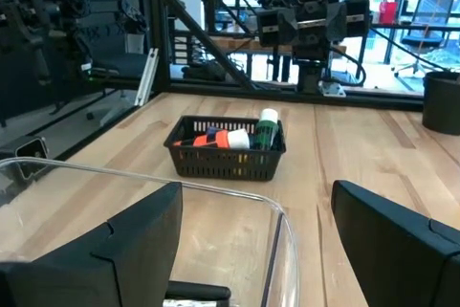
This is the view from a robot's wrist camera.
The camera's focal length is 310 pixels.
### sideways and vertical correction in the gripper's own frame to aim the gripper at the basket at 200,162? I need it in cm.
left by 5.8 centimetres / down by 10.6 centimetres

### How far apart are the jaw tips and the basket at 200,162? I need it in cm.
30.4 centimetres

